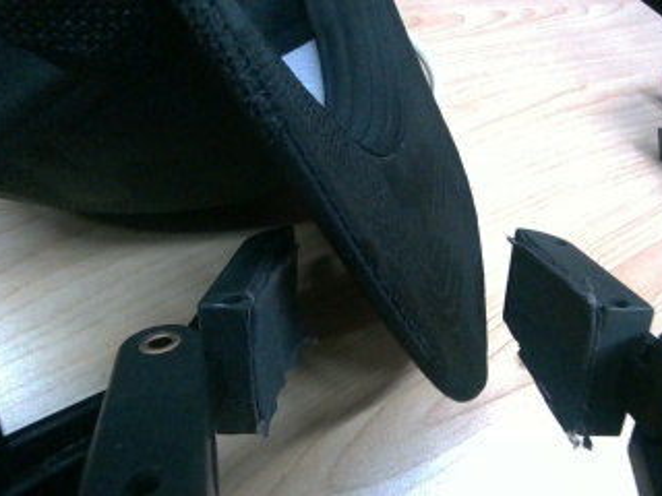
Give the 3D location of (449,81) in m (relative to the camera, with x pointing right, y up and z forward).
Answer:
(0.074, 0.104, 0.275)

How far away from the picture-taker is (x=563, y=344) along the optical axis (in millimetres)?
79

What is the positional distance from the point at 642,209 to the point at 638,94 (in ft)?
0.458

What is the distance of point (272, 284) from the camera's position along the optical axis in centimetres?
8.4

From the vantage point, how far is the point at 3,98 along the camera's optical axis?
0.079 m

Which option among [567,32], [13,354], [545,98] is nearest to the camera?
[13,354]

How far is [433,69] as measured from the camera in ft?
0.913

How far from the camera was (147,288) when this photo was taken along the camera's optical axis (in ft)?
0.522

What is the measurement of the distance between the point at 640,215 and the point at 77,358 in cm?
27.8

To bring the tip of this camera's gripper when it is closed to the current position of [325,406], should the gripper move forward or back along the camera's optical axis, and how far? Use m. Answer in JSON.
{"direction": "forward", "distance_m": 0.036}

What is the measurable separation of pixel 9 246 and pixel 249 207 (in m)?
0.082

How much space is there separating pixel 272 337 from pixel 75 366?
0.089 meters

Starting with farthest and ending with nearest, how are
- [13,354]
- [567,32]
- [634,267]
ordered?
[567,32] > [634,267] > [13,354]

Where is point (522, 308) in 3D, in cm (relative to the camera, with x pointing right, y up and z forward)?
(4.1, -1.3, 9.4)

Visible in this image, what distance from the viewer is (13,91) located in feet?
0.253

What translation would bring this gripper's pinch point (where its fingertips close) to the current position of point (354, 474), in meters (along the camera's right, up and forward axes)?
(-0.010, -0.063, 0.026)

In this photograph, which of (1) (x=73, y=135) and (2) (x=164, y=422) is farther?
(1) (x=73, y=135)

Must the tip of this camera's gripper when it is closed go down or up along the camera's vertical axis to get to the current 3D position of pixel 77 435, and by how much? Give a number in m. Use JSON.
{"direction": "down", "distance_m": 0.019}

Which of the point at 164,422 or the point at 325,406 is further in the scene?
the point at 325,406

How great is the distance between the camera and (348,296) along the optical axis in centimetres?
17.4

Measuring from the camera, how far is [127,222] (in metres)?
0.172

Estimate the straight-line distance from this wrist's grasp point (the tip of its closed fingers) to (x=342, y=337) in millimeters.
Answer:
58

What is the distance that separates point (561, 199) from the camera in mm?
236

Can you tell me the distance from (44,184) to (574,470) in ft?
0.605

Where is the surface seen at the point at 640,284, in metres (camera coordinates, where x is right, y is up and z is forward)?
(0.154, -0.018, 0.212)

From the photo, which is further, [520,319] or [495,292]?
[495,292]

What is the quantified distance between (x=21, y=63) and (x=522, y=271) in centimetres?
9.7
